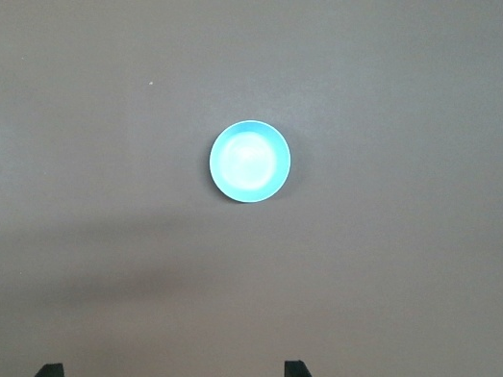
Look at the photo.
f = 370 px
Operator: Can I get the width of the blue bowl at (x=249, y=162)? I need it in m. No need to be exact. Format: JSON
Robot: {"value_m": 0.12}
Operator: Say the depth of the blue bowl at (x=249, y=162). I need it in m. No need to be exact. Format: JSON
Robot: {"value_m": 0.59}
